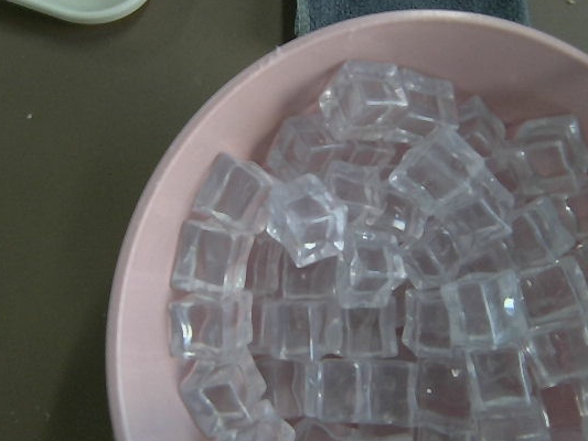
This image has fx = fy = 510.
The depth of the spot at pixel <241, 83> is 0.152 metres.
The depth of the spot at pixel <212, 246> is 0.179 metres.
The depth of the spot at pixel <64, 77> is 0.245 metres.
The depth of the spot at pixel <367, 27> is 0.155 metres.
The depth of the spot at pixel <190, 208> is 0.175 metres.
The depth of the spot at pixel <373, 236> is 0.195 metres.
The actual distance between the spot at pixel <373, 236> and the spot at pixel <492, 137> is close to 0.061 metres.
The actual distance between the spot at pixel <367, 27> and the spot at pixel <64, 77> is close to 0.160 metres.
